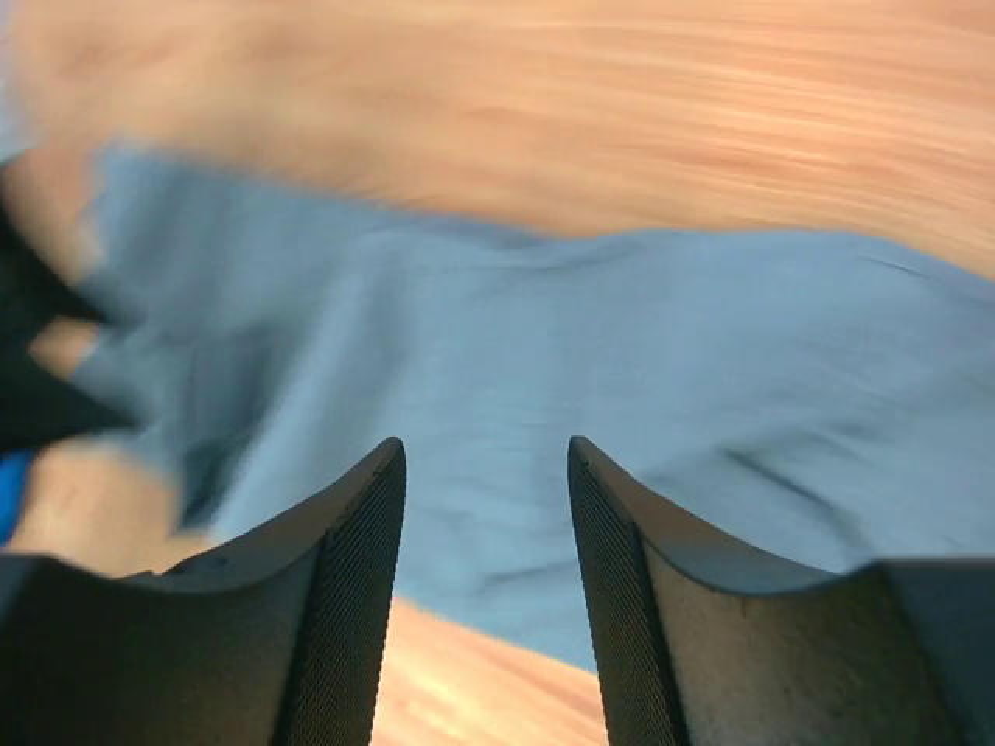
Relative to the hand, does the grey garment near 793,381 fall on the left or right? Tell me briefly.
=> Right, no doubt.
